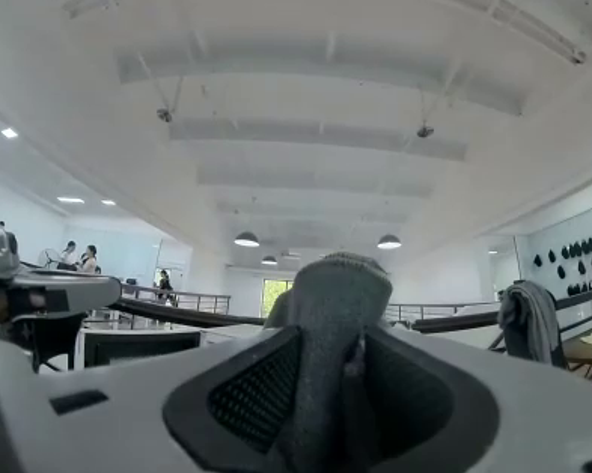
In this image, the depth of point (440, 187) is roughly 415 cm.
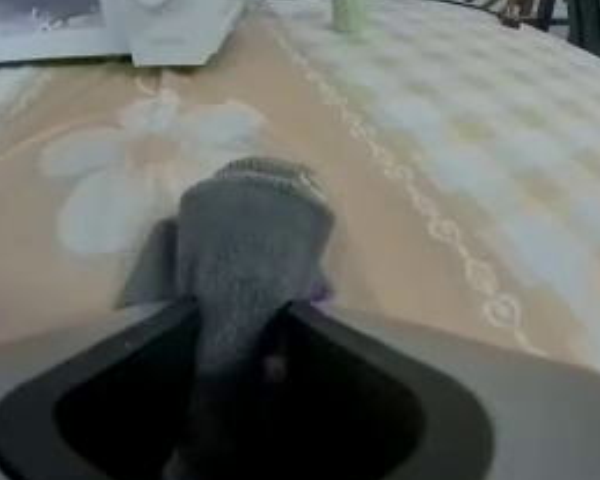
In this image, the depth of point (251, 137) is roughly 23 cm.
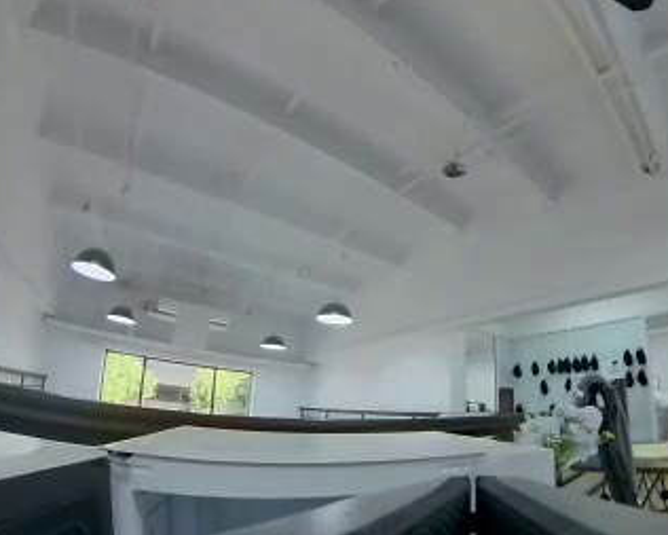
In this image, the depth of point (523, 56) is roughly 202 cm.
